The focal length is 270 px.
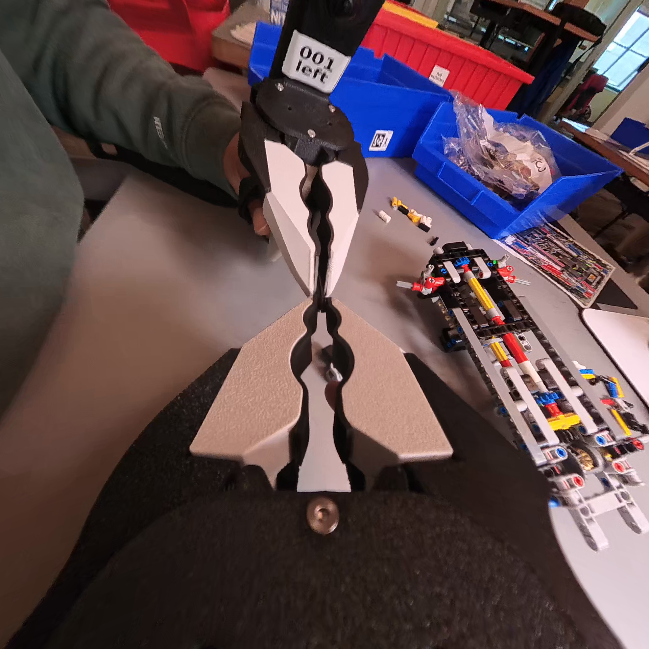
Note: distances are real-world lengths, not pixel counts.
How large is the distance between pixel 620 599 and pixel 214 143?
1.471 feet

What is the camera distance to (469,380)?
0.243 metres

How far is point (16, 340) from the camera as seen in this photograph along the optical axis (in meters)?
0.154

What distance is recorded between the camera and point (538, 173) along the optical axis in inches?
16.85

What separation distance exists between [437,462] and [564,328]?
0.373 metres

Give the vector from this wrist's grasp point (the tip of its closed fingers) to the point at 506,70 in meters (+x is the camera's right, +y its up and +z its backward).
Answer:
(0.413, 0.563, -0.465)

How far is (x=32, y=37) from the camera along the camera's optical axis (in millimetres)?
231

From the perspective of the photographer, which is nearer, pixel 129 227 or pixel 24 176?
pixel 24 176

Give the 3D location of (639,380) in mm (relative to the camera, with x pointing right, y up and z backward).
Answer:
(345, -61, -298)

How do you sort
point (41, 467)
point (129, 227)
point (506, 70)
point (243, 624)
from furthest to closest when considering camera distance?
point (506, 70) > point (129, 227) > point (41, 467) > point (243, 624)

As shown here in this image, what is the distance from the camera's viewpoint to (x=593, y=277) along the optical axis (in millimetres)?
427

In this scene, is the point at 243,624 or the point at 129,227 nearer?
the point at 243,624

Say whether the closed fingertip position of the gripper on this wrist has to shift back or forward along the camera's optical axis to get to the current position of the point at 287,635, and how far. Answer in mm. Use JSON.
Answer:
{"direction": "back", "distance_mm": 115}

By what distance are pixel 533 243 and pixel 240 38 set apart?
26.75 inches

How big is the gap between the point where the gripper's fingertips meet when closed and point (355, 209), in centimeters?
7.1

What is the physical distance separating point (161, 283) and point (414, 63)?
748 mm

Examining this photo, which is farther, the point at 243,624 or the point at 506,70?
the point at 506,70

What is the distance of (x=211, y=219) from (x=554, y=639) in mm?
324

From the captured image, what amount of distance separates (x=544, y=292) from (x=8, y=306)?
51.7 centimetres

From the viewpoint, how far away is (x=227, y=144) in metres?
0.241

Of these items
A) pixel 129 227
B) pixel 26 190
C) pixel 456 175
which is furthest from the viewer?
pixel 456 175

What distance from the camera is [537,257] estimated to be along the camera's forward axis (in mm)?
419

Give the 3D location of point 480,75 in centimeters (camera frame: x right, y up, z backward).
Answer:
(36.2, 57.8, -63.3)

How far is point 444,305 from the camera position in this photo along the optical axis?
0.822ft

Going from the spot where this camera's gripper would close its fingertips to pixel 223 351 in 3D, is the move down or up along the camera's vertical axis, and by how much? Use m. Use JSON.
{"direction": "down", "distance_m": 0.034}

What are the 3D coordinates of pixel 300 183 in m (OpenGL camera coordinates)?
(-0.015, 0.089, -0.171)

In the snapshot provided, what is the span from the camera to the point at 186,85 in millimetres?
247
